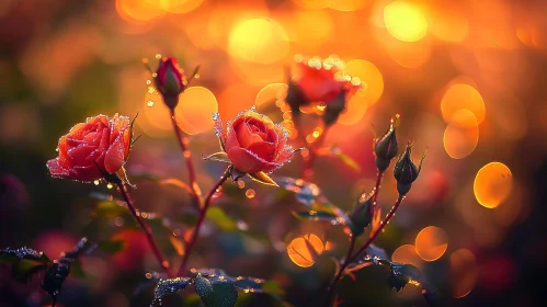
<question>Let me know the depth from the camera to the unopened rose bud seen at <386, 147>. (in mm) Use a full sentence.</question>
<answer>In this image, the depth of the unopened rose bud seen at <386, 147> is roughly 527 millimetres.</answer>
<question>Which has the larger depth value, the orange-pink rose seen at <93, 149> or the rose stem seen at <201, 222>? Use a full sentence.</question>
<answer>Of the orange-pink rose seen at <93, 149> and the rose stem seen at <201, 222>, the one with the larger depth is the rose stem.</answer>
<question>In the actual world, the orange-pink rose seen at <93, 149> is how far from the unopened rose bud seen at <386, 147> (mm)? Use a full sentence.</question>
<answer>Taking depth into account, the orange-pink rose seen at <93, 149> and the unopened rose bud seen at <386, 147> are 174 millimetres apart.</answer>
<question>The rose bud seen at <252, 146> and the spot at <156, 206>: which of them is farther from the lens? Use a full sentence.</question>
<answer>Depth comparison of the rose bud seen at <252, 146> and the spot at <156, 206>: the farther is the spot at <156, 206>.</answer>
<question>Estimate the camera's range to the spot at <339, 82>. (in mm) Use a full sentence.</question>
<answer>The camera sees the spot at <339, 82> at a depth of 618 millimetres.</answer>
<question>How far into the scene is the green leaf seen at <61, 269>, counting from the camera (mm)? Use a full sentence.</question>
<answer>From where the picture was taken, the green leaf seen at <61, 269> is about 485 millimetres away.</answer>
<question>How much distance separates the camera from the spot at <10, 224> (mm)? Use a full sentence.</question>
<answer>The z-distance from the camera to the spot at <10, 224> is 706 millimetres.</answer>
